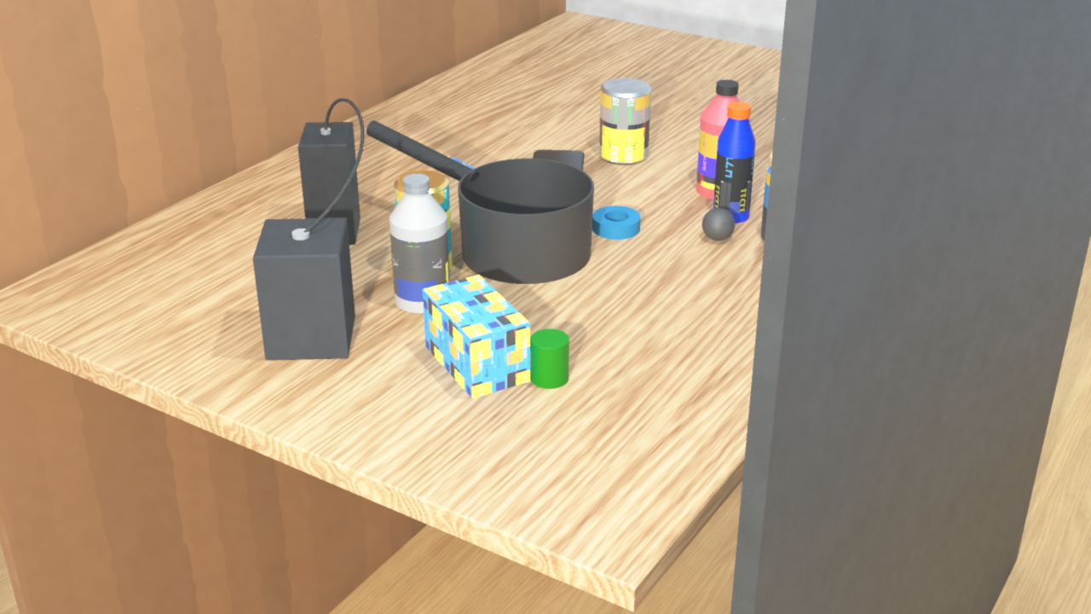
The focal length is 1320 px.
What's the distance to the bottle at (418, 244) from the camera position?
a. 0.65 m
b. 1.00 m
c. 1.51 m
d. 0.43 m
c. 1.51 m
What's the 3D distance point (340, 376) to the can at (625, 121)?
a. 0.66 m
b. 1.39 m
c. 0.32 m
a. 0.66 m
how much behind point (894, 88) is the can at (625, 121)
a. 2.44 m
b. 0.88 m
c. 1.47 m
b. 0.88 m
